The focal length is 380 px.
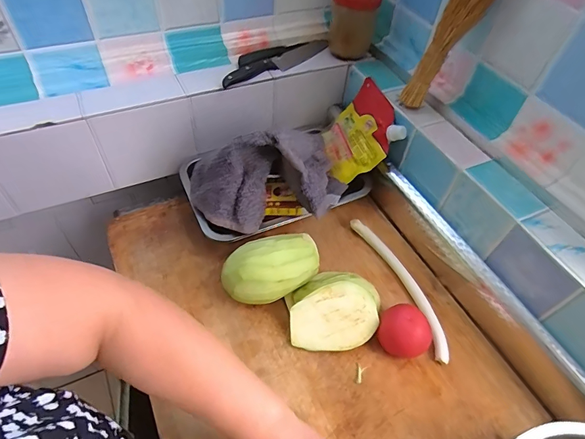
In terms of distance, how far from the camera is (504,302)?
49.4 cm

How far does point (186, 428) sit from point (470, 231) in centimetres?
45.1

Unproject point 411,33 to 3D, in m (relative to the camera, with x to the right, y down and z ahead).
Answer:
(0.200, -0.312, 0.641)

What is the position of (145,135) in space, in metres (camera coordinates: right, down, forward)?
(-0.234, -0.133, 0.607)

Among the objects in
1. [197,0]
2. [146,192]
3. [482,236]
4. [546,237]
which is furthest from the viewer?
[146,192]

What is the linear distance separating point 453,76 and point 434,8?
0.108 metres

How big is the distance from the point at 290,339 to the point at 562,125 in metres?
0.442

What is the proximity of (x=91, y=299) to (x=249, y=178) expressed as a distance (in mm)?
290

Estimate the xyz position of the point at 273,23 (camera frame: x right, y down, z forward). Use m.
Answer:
(-0.035, -0.348, 0.680)

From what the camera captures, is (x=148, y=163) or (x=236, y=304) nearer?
(x=236, y=304)

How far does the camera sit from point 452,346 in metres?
0.526

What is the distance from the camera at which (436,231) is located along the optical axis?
57.2 centimetres

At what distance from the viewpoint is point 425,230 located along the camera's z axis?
58.6cm

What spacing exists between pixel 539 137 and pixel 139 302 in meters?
0.523

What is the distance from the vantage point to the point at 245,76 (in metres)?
0.614

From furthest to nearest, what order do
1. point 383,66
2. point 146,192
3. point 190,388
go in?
point 146,192 > point 383,66 > point 190,388

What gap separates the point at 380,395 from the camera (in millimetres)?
483

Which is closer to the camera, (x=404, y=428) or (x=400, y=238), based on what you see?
(x=404, y=428)

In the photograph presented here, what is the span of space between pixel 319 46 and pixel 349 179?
0.262 m

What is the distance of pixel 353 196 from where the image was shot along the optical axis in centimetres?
63.9

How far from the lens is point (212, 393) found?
34.1cm

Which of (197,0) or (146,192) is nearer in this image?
(197,0)

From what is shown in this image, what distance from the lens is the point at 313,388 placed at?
19.14 inches
